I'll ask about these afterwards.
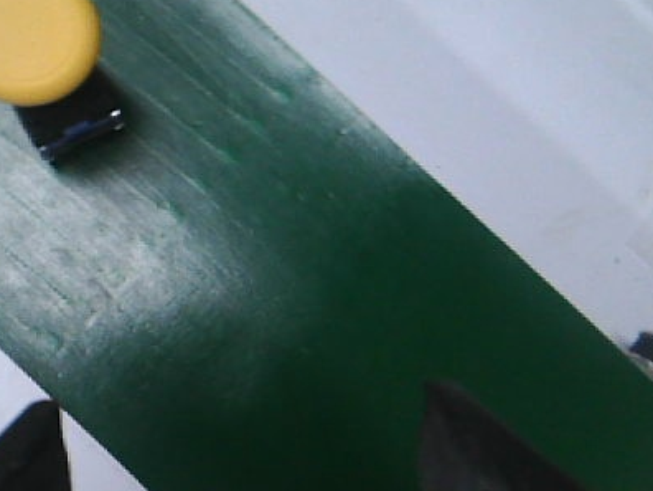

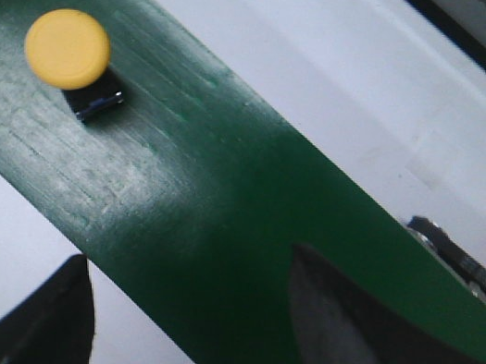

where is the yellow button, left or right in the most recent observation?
left
